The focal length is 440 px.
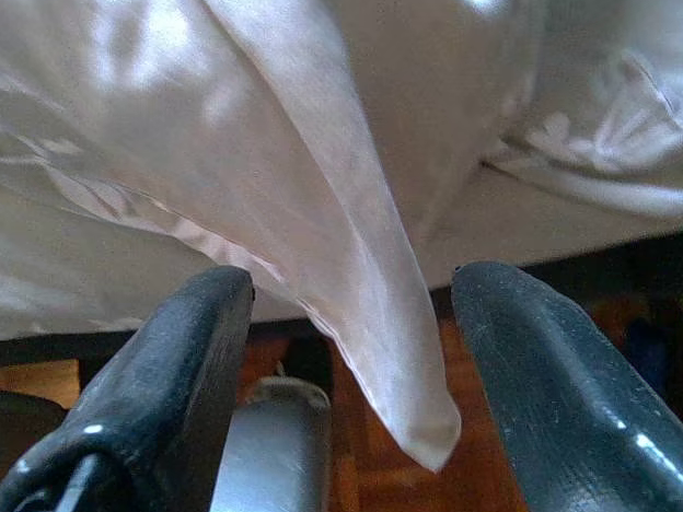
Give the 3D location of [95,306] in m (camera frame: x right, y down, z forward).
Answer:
(-0.143, 0.030, 0.251)

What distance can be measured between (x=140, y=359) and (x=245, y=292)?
0.122 feet

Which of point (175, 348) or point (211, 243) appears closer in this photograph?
point (175, 348)

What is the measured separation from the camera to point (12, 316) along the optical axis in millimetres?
248

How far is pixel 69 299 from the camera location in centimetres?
24.4

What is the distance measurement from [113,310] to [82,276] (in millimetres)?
30

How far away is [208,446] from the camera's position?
2.72 inches

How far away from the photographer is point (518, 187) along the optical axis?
22.7cm

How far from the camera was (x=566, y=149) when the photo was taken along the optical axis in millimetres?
212

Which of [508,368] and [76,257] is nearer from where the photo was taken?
[508,368]

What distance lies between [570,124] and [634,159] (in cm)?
3.6

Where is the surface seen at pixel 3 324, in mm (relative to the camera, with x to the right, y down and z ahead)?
(-198, 40, 250)

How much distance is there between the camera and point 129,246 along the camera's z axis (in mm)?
226

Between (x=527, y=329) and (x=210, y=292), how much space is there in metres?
0.055

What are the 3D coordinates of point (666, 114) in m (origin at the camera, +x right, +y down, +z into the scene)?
(0.158, -0.069, 0.208)

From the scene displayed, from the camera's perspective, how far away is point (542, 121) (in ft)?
0.682

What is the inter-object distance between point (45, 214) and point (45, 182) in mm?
25

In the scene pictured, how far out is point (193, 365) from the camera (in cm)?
6.2

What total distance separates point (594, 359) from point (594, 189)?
193mm

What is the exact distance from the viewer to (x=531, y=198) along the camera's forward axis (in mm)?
230

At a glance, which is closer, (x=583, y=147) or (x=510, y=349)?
(x=510, y=349)
